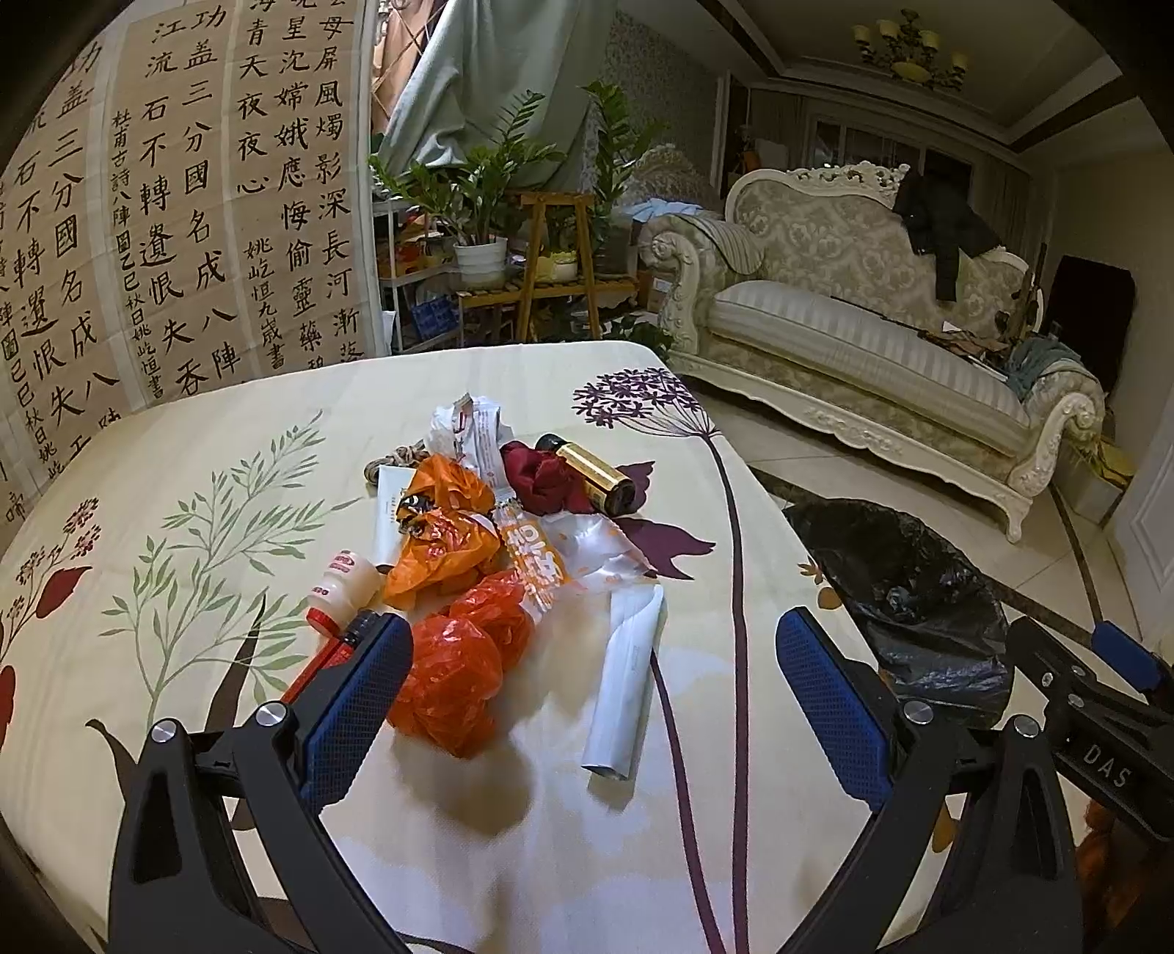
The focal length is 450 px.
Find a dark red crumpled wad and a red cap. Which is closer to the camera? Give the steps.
Dark red crumpled wad: at (543, 476), depth ≈ 22.4 cm
Red cap: at (323, 621), depth ≈ 16.7 cm
Depths: 16.7 < 22.4
Answer: red cap
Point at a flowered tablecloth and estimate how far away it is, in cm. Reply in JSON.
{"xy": [220, 454], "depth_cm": 28.8}
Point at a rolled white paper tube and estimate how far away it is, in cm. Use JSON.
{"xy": [625, 690], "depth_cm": 15.8}
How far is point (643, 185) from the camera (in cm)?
259.9
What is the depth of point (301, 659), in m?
0.165
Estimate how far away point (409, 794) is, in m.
0.128
